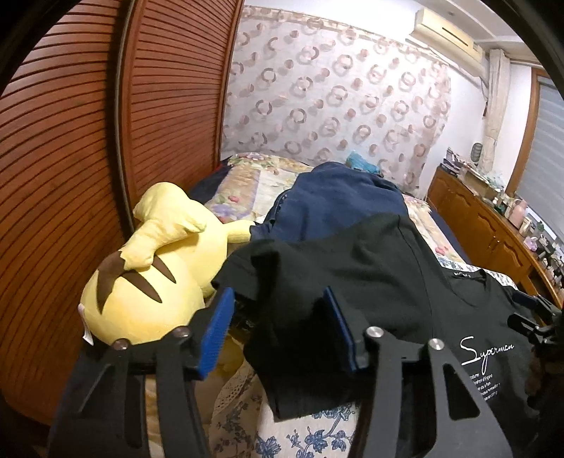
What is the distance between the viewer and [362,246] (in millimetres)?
186

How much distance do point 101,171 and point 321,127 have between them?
185.5 cm

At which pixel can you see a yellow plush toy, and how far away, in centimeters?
(152, 271), 32.1 centimeters

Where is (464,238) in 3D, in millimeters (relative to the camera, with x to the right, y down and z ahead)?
(1597, 35, 1375)

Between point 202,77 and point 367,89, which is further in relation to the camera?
point 367,89

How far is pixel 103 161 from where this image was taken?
0.377 metres

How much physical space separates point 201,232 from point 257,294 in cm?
31.1

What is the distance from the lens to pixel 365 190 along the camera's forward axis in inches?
10.98

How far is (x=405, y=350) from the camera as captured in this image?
6.1 centimetres

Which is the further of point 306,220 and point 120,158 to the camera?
point 120,158

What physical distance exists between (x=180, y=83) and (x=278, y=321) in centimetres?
77.6

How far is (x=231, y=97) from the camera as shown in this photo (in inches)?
66.75

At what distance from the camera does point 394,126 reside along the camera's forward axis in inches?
66.63

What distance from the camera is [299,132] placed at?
1865 mm

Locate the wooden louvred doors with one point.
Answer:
[71,159]

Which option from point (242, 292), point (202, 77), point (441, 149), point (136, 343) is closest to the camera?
point (242, 292)

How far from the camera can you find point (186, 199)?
41.0cm

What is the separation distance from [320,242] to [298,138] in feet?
6.362

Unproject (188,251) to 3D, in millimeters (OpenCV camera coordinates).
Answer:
(-181, 32, 402)

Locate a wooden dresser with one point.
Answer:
(494,226)

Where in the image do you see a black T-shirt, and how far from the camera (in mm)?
[370,282], 155 mm
